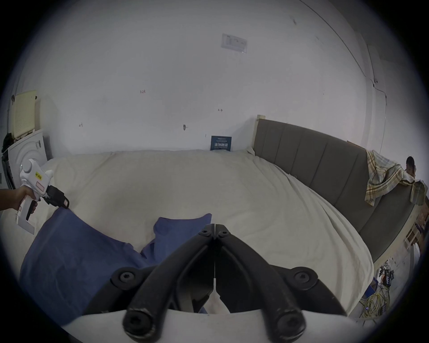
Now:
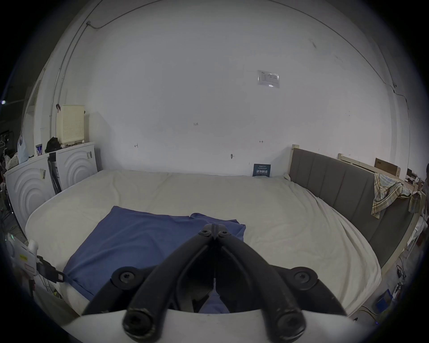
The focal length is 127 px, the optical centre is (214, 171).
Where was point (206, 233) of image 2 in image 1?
on the gripper
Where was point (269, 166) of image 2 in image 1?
[229, 139]
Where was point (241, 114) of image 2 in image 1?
[197, 79]
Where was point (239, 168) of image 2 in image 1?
[194, 142]
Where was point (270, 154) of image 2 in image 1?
[230, 126]
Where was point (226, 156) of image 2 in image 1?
[179, 128]
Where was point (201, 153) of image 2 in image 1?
[149, 125]
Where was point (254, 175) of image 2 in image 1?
[212, 149]
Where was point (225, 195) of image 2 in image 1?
[170, 173]
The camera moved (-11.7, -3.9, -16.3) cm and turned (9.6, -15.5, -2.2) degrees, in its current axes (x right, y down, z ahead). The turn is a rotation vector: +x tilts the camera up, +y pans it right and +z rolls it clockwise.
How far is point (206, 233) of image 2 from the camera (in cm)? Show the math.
Match in image 1: it moves with the camera, so can't triangulate
Estimated depth ≈ 9.3 cm
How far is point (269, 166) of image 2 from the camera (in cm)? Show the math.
Match in image 1: (229, 139)
Lens distortion: small
Corrected for the turn = (229, 139) rotated by (-9.6, 15.5, 2.2) degrees = (266, 161)
Parallax in y = 161 - 166 = -5 px, too small to triangulate
Estimated depth ≈ 118.1 cm
